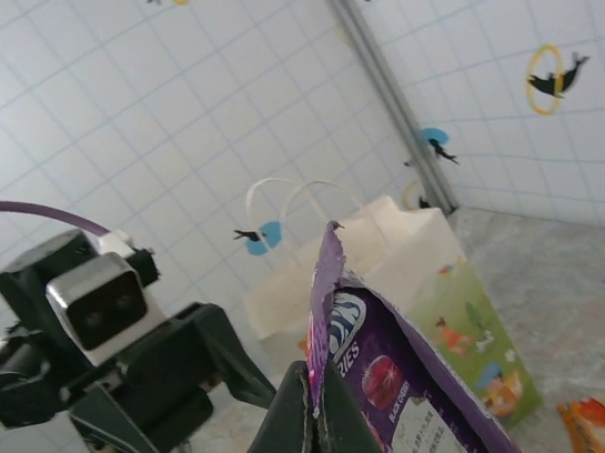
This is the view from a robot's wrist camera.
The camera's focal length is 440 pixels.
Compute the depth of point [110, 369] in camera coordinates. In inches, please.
Approx. 10.4 inches.

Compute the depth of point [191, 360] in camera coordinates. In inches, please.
Approx. 11.1 inches.

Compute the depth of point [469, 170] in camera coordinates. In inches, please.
Approx. 33.6 inches.

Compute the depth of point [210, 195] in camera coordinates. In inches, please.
Approx. 31.3 inches.

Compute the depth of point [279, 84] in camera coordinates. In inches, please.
Approx. 31.8 inches.

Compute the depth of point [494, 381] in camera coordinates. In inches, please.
Approx. 17.4 inches.

